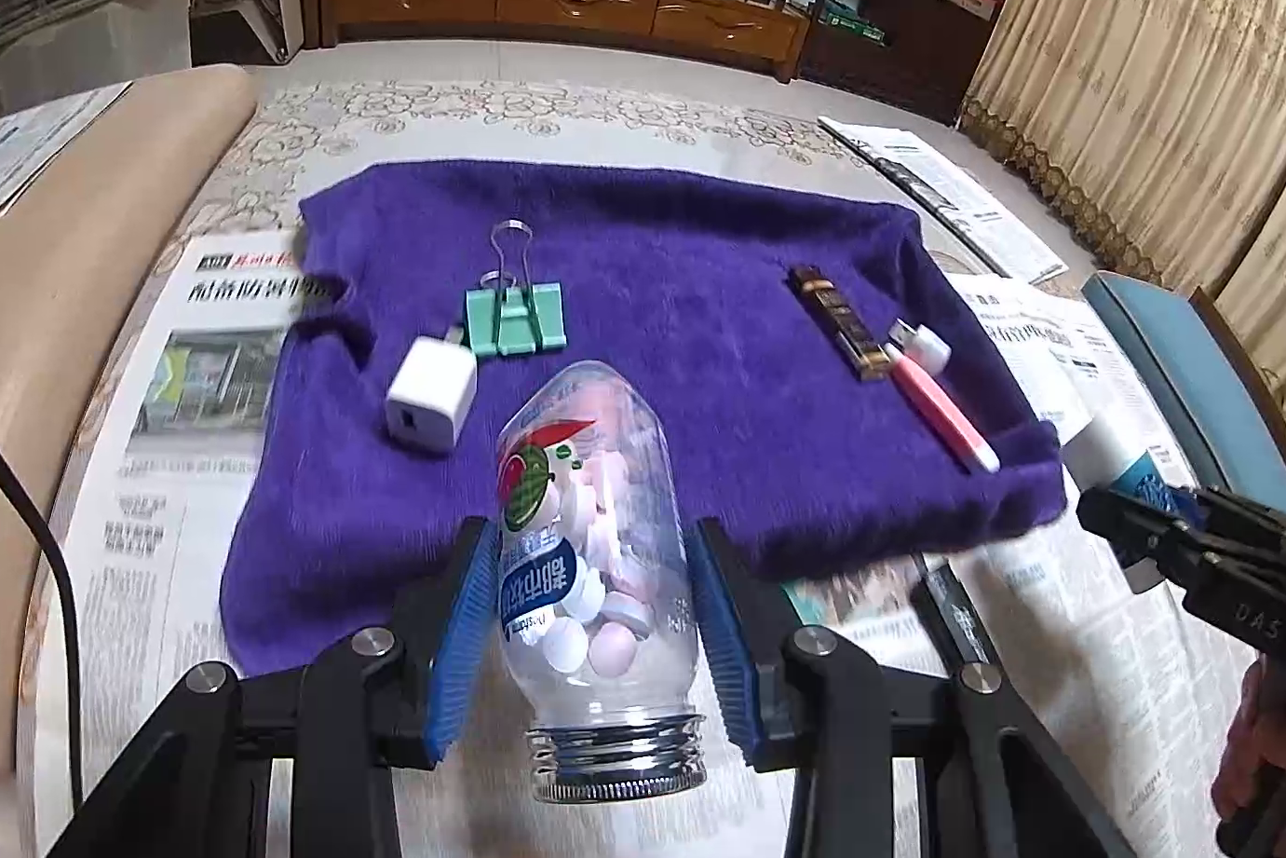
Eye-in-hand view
**Question:** How far off is the white charger at (426, 401) from the pink USB stick at (924, 393) (centimeters)?
**Answer:** 23.5

**Question:** Hey, how wide's the white charger at (426, 401) (centimeters)?
**Answer:** 2.8

**Question:** The white charger at (426, 401) and the pink USB stick: which of them is farther from the lens?
**Answer:** pink USB stick

